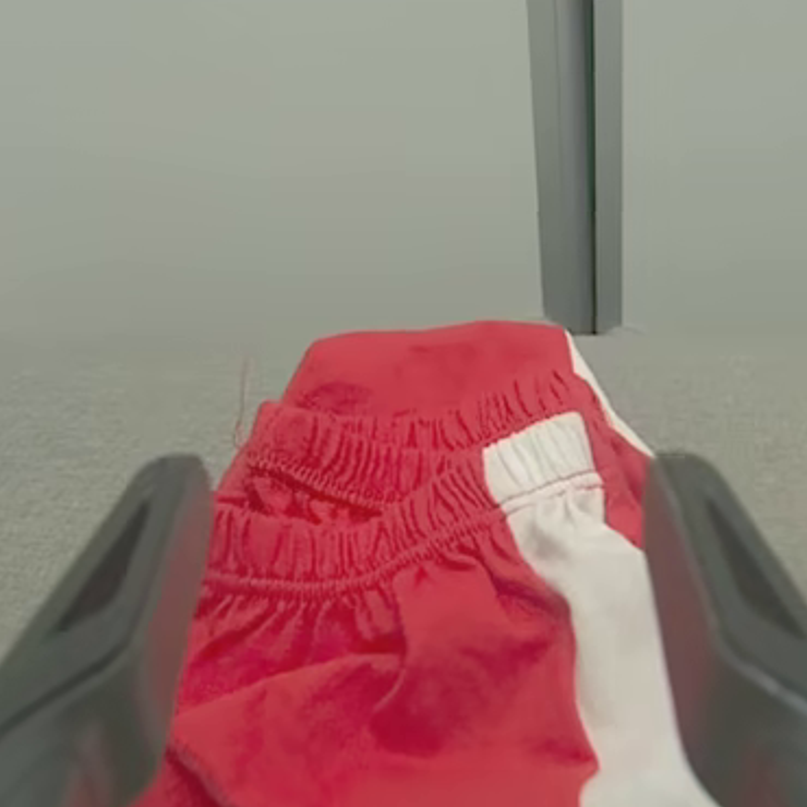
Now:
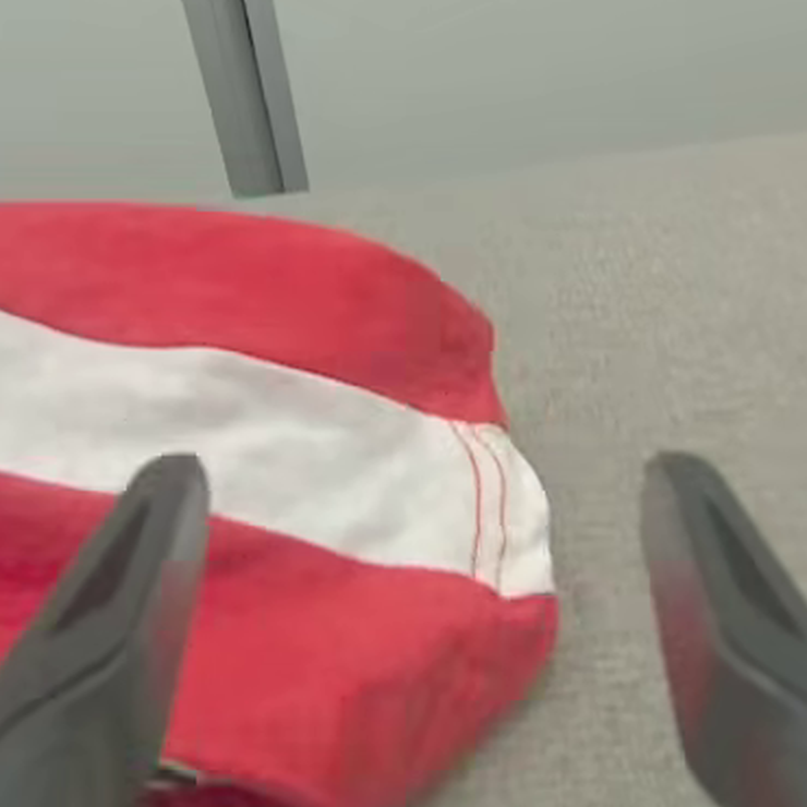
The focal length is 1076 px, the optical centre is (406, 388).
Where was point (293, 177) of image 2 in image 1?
[608, 304]
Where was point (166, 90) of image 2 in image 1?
[502, 208]
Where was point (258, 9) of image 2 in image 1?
[606, 144]
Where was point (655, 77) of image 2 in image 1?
out of view
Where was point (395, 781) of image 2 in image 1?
out of view
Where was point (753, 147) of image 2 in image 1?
out of view
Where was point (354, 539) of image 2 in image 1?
out of view
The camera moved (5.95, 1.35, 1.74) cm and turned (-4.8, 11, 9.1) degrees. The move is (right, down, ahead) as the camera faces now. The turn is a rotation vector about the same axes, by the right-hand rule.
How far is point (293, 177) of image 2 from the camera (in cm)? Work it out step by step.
Same point in image 1: (608, 304)
Lens distortion: small
Corrected for the turn = (608, 304) rotated by (4.8, -11, -9.1) degrees = (378, 200)
Disparity in x = 378 - 293 = 85 px
Pixels from centre = 378 - 406 = -28 px
Depth = (focal length · move right - pixels from centre · move ahead) / disparity = (1076 · 5.95 - (-28) · 1.74) / 85 = (6402.2 - (-48.72)) / 85 = 6450.92 / 85 = 75.9 cm
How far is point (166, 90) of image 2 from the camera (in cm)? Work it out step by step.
Same point in image 1: (502, 208)
Lens distortion: small
Corrected for the turn = (502, 208) rotated by (4.8, -11, -9.1) degrees = (258, 116)
Disparity in x = 258 - 166 = 92 px
Pixels from centre = 258 - 406 = -148 px
Depth = (focal length · move right - pixels from centre · move ahead) / disparity = (1076 · 5.95 - (-148) · 1.74) / 92 = (6402.2 - (-257.52)) / 92 = 6659.72 / 92 = 72.4 cm
